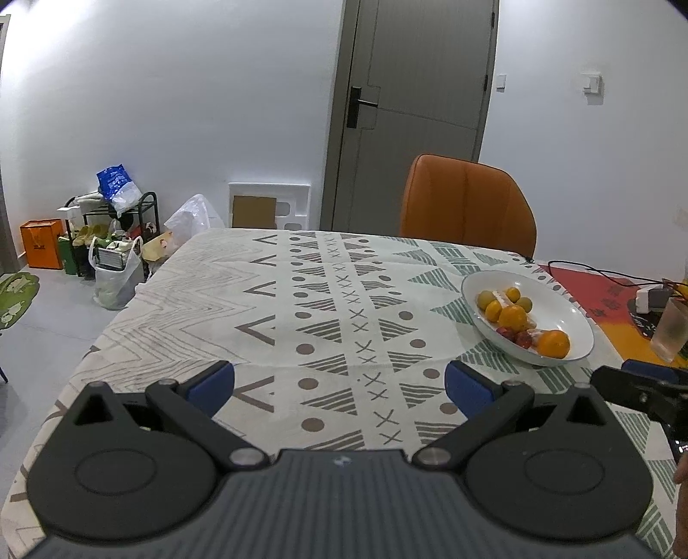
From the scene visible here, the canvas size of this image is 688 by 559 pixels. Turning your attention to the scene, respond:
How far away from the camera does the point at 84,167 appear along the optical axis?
4.642 ft

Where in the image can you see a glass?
(671,329)

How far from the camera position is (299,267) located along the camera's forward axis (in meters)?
0.464

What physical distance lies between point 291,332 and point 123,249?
4.859ft

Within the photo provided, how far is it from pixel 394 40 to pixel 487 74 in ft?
1.874

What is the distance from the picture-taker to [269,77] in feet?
4.485

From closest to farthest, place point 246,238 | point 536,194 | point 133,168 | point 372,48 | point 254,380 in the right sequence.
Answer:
point 254,380, point 246,238, point 536,194, point 372,48, point 133,168

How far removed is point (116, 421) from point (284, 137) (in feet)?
5.627

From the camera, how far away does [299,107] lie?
4.821 ft

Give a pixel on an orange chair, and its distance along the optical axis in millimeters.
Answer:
(467,207), 873 millimeters

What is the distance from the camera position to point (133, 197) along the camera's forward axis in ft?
4.775

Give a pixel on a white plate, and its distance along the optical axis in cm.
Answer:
[559,305], 40.3 cm

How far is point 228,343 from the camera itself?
30.5 centimetres

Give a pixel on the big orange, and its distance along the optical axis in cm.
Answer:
(554, 343), 30.9 cm

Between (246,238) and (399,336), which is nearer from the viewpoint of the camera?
(399,336)

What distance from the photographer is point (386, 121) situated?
153.7 cm

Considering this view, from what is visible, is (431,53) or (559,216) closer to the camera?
(559,216)

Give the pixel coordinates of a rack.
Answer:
(155, 209)

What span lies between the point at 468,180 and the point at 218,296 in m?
0.783

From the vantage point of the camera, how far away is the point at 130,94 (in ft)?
4.161

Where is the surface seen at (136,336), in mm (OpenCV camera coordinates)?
(-220, 52, 290)

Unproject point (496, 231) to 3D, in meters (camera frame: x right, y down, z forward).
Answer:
(0.469, -0.169, 0.885)
